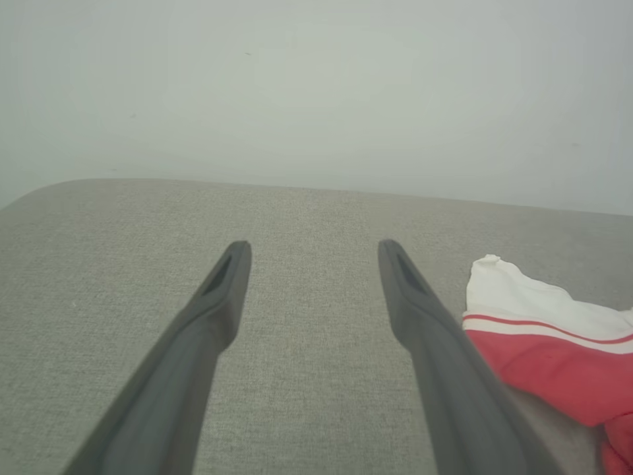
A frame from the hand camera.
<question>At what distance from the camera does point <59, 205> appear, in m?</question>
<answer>0.390</answer>
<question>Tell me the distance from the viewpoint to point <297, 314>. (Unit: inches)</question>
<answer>10.5</answer>
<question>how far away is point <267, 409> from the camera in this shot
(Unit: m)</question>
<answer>0.206</answer>
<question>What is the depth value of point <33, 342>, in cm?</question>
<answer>23.0</answer>
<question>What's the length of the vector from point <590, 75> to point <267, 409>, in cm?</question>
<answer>73.5</answer>
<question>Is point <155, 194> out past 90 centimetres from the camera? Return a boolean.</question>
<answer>False</answer>
